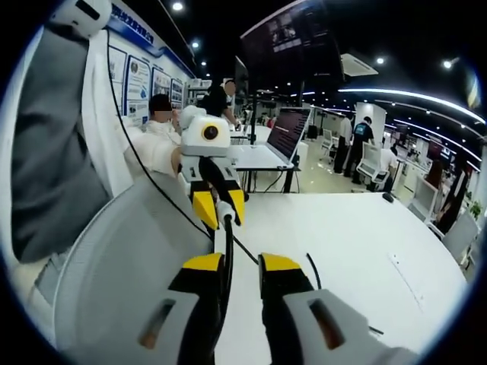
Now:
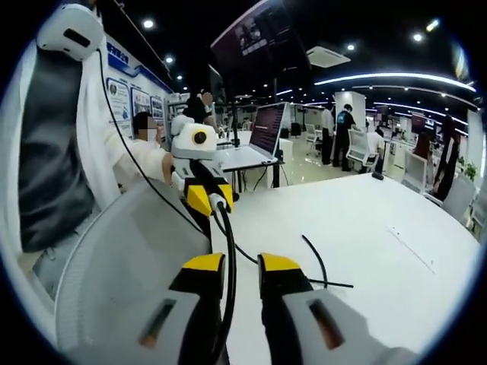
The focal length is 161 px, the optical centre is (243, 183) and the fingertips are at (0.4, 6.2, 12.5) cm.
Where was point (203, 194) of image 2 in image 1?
[209, 202]
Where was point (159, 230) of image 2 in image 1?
[163, 230]
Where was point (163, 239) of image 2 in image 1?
[166, 240]
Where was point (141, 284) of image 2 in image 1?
[138, 286]
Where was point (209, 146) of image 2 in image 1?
[221, 142]
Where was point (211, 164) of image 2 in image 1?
[223, 162]
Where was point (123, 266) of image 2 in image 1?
[123, 267]
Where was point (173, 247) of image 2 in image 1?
[175, 250]
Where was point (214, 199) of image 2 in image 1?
[221, 210]
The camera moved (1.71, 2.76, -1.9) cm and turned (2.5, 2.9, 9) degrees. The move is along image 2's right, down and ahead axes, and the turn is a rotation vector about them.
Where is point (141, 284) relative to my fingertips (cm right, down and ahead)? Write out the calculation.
Same point in image 1: (138, 286)
Lens distortion: too large to triangulate
Estimated depth ≈ 16.7 cm
Right of the camera ≈ -15.3 cm
Down from the camera ≈ 15.0 cm
Offset = (right, down, depth) − fingertips = (-15.3, 15.0, 16.7) − (0.4, 6.2, 12.5) = (-15.7, 8.8, 4.2) cm
Between the fingers? no
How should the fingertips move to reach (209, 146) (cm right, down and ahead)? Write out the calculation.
Same point in image 1: (221, 142)
Lens distortion: too large to triangulate
Estimated depth ≈ 27.2 cm
Right of the camera ≈ -6.0 cm
Down from the camera ≈ -6.5 cm
Offset = (right, down, depth) − fingertips = (-6.0, -6.5, 27.2) − (0.4, 6.2, 12.5) = (-6.4, -12.7, 14.7) cm
Between the fingers? no
